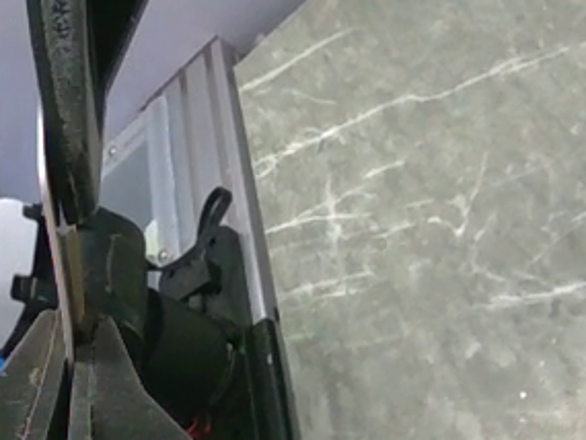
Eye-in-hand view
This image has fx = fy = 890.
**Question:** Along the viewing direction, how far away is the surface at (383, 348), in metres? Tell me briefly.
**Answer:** The distance between the lens and the surface at (383, 348) is 0.463 metres.

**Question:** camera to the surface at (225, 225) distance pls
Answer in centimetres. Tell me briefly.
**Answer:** The surface at (225, 225) appears at a camera distance of 60.4 centimetres.

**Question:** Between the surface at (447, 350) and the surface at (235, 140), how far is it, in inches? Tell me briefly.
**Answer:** The 3D distance between the surface at (235, 140) and the surface at (447, 350) comes to 10.1 inches.

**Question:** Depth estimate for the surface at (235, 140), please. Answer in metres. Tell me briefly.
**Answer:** The surface at (235, 140) sits 0.638 metres from the camera.

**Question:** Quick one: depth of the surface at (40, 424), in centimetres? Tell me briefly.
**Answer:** The surface at (40, 424) has a depth from the camera of 9.1 centimetres.

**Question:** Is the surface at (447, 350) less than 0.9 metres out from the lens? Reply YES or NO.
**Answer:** YES

